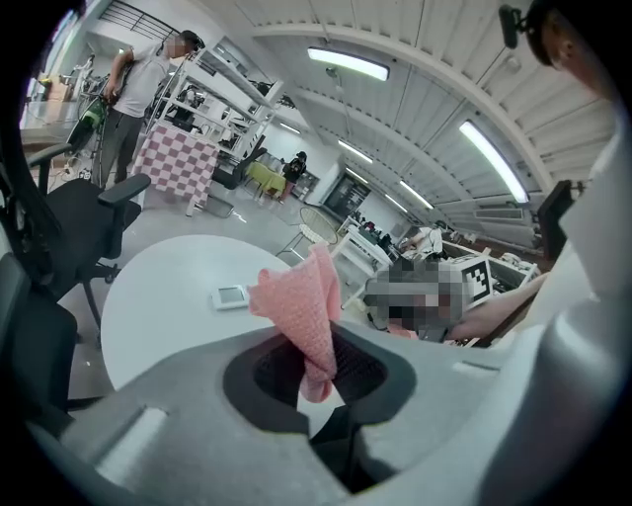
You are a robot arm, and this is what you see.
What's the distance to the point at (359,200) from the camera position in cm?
around 412 cm

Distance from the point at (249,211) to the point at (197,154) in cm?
around 136 cm

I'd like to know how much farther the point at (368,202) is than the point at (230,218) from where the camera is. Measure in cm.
around 234 cm

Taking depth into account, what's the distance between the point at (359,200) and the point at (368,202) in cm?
around 27 cm

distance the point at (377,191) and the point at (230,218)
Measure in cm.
around 389 cm

